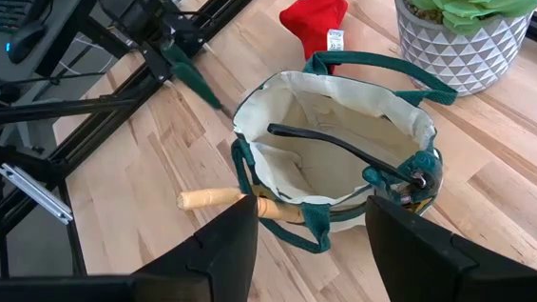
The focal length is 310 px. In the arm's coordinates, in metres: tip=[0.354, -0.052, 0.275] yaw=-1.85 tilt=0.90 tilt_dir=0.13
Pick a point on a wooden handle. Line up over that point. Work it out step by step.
Wooden handle: at (277, 211)
Where the gripper would land: (413, 268)
Gap right in the image ≈ -0.084 m
Gap up in the image ≈ 0.036 m
Image right, in the arm's axes = (cos(yaw), sin(yaw)) = (cos(-1.85), sin(-1.85)) = (-0.276, -0.961)
Image up, in the arm's axes = (-sin(yaw), cos(yaw)) = (0.961, -0.276)
Move = gap right × image right + gap up × image up = -0.084 × (-0.276, -0.961) + 0.036 × (0.961, -0.276) = (0.058, 0.071) m
New position = tip + move = (0.354, -0.052) + (0.058, 0.071) = (0.412, 0.019) m
Length of the move = √(0.058² + 0.071²) = 0.092 m
Lined up before moving (within 0.02 m)? 0.092 ≥ 0.02, so no
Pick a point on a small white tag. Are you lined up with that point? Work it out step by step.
Small white tag: at (335, 33)
Where the gripper would land: (413, 268)
Gap right in the image ≈ -0.043 m
Gap up in the image ≈ 0.297 m
Image right, in the arm's axes = (cos(yaw), sin(yaw)) = (cos(-1.85), sin(-1.85)) = (-0.276, -0.961)
Image up, in the arm's axes = (-sin(yaw), cos(yaw)) = (0.961, -0.276)
Move = gap right × image right + gap up × image up = -0.043 × (-0.276, -0.961) + 0.297 × (0.961, -0.276) = (0.297, -0.041) m
New position = tip + move = (0.354, -0.052) + (0.297, -0.041) = (0.651, -0.093) m
Length of the move = √(0.297² + (-0.041)²) = 0.300 m
Lined up (within 0.02 m)? 0.300 ≥ 0.02, so no
